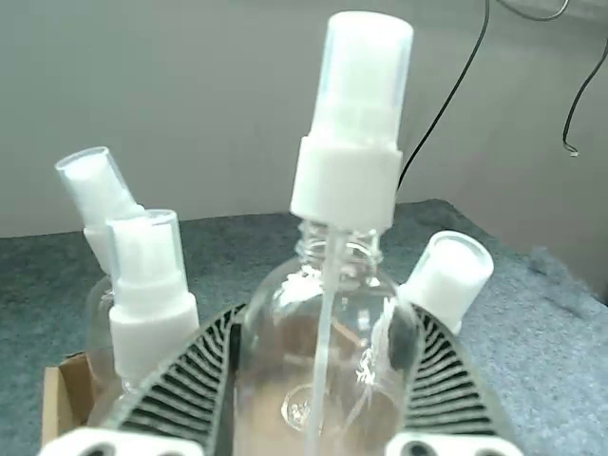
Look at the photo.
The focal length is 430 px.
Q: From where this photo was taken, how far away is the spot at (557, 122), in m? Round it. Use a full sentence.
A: The spot at (557, 122) appears at a camera distance of 0.61 m.
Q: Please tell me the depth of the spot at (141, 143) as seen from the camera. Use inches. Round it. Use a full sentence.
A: From the viewpoint of this photo, the spot at (141, 143) is 15 in away.
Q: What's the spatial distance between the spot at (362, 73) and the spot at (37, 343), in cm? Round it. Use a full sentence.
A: The spot at (362, 73) and the spot at (37, 343) sit about 27 cm from each other.
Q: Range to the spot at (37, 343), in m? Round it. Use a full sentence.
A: Relative to the camera, the spot at (37, 343) sits at a depth of 0.27 m.
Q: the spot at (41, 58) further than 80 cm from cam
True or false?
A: False.
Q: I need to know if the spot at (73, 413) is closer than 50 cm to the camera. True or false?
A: True.
